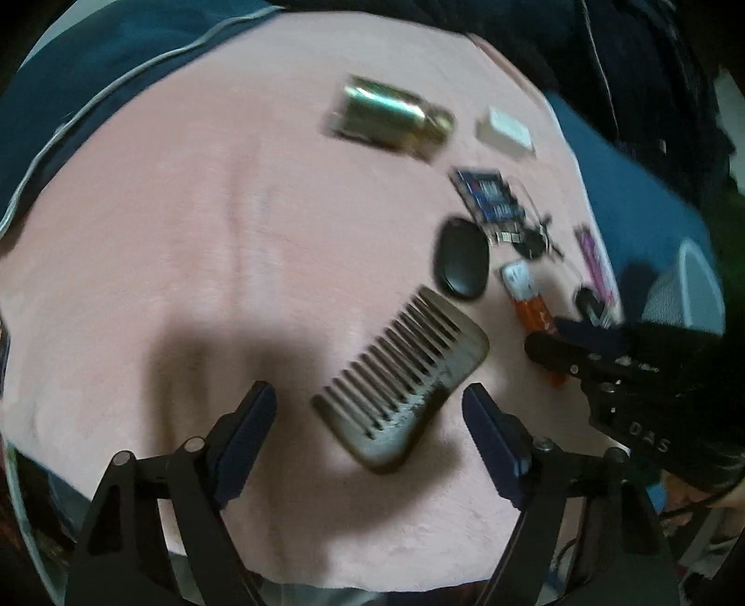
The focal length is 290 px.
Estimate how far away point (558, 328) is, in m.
0.150
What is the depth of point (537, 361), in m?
0.147
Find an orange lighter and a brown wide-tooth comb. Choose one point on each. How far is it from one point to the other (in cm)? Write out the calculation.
Orange lighter: at (531, 303), depth ~ 15.7 cm
Brown wide-tooth comb: at (405, 373), depth ~ 13.7 cm
Gap in the image plane ~ 8.9 cm
Depth gap = 15.7 - 13.7 = 2.0 cm
Straight-line distance = sqrt(gap in the image plane**2 + depth gap**2) = sqrt(8.9**2 + 2.0**2) = 9.1 cm
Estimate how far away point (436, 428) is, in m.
0.133
